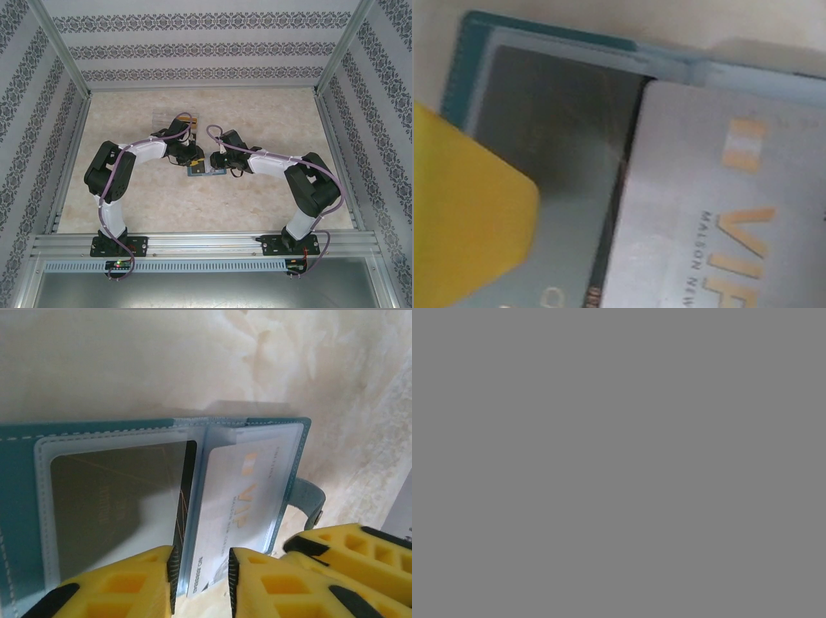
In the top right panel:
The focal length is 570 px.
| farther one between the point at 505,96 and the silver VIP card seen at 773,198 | the point at 505,96 |
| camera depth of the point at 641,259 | 0.139 metres |
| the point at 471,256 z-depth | 0.099 metres |
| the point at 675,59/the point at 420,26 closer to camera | the point at 675,59 |
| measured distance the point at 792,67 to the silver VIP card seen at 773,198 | 0.033 metres |
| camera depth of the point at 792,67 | 0.132 metres |
